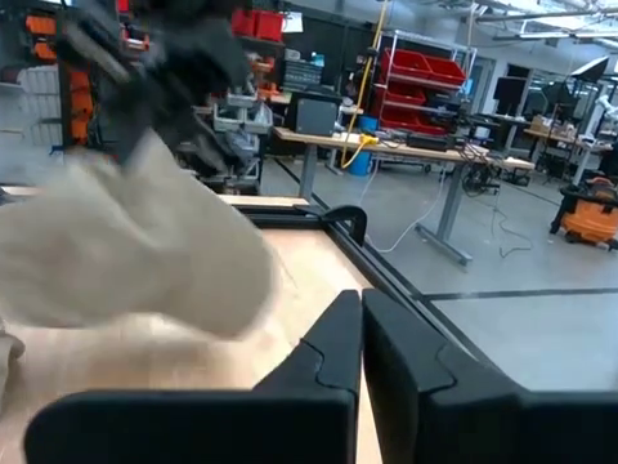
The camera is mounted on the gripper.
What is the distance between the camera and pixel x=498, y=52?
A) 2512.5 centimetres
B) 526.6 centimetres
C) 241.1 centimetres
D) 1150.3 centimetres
B) 526.6 centimetres
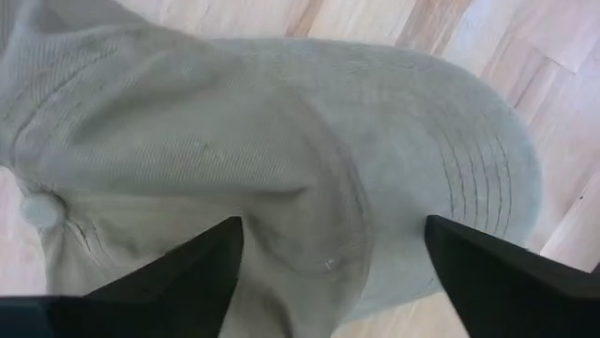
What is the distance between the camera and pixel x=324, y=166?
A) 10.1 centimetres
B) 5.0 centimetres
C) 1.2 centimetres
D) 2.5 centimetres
A) 10.1 centimetres
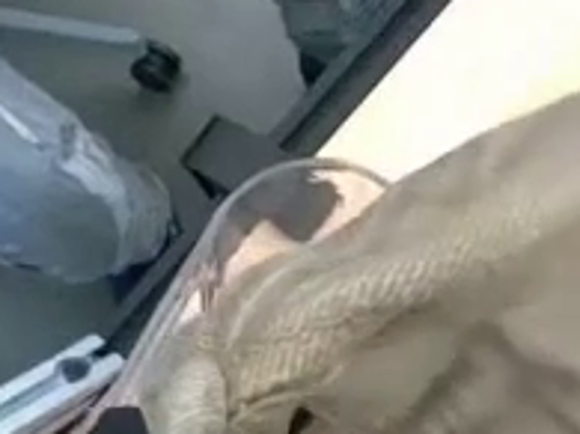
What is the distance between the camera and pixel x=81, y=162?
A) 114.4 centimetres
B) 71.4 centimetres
B) 71.4 centimetres
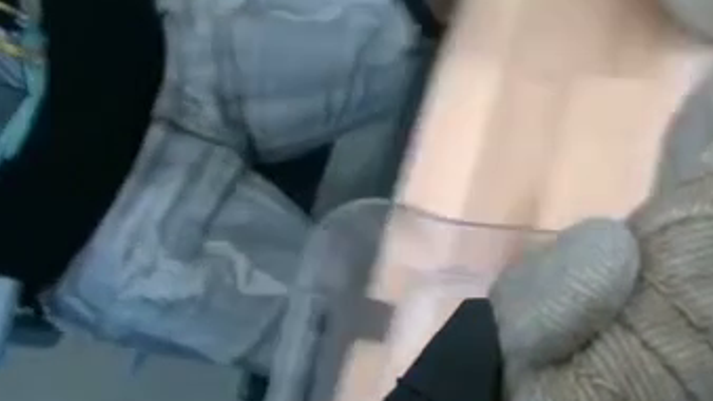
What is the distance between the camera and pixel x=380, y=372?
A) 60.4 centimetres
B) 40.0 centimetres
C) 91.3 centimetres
B) 40.0 centimetres
